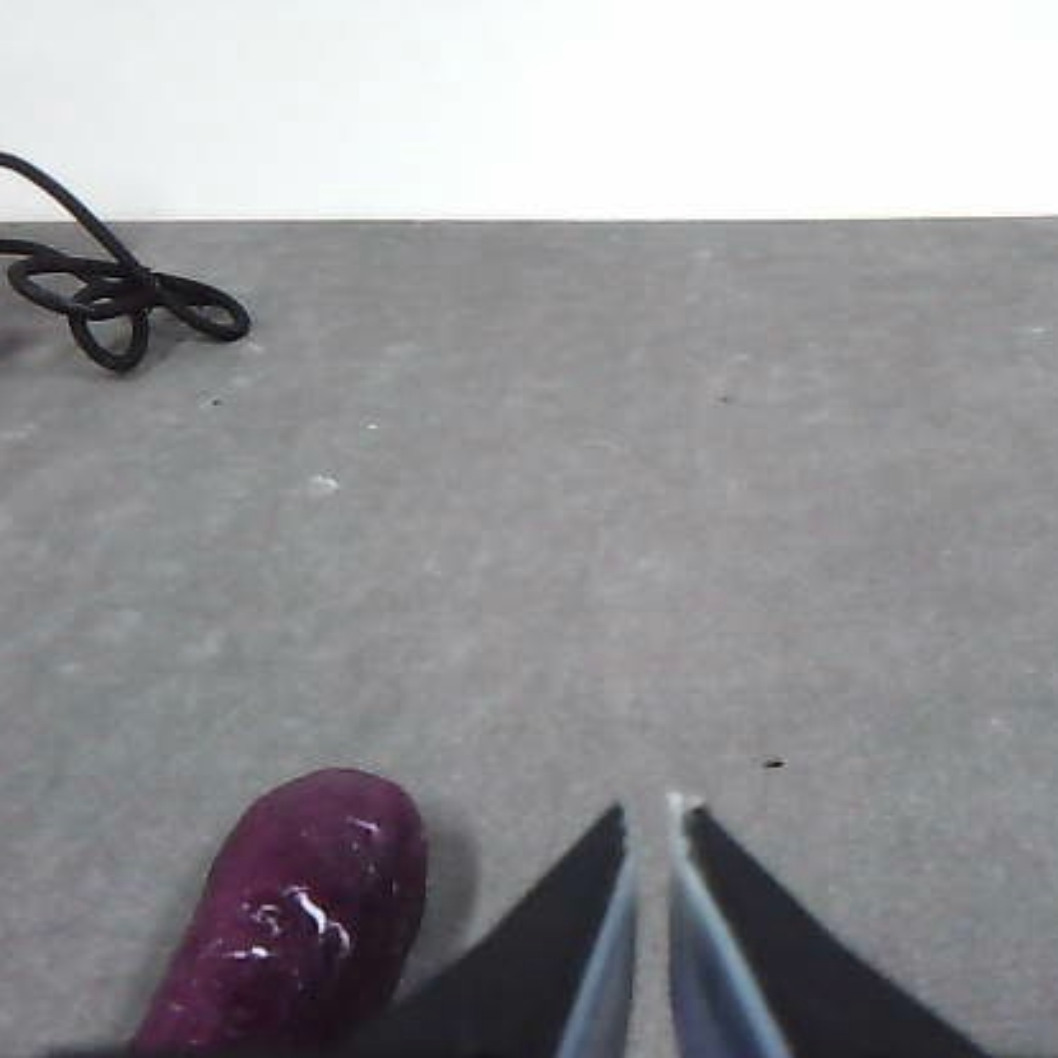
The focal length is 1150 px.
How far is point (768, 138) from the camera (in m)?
0.73
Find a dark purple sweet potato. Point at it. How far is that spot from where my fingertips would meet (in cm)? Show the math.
Where the fingertips would meet: at (664, 830), depth ≈ 13.4 cm
Dark purple sweet potato: at (297, 942), depth ≈ 21.6 cm
Forward = object depth - fingertip depth = 21.6 - 13.4 = 8.2 cm
Right of the fingertips ≈ -6.9 cm
Down from the fingertips ≈ 3.7 cm
Distance = sqrt(forward^2 + right^2 + down^2) = sqrt(8.2^2 + (-6.9)^2 + 3.7^2) = 11.3 cm
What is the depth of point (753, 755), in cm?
32.2
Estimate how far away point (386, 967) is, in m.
0.23
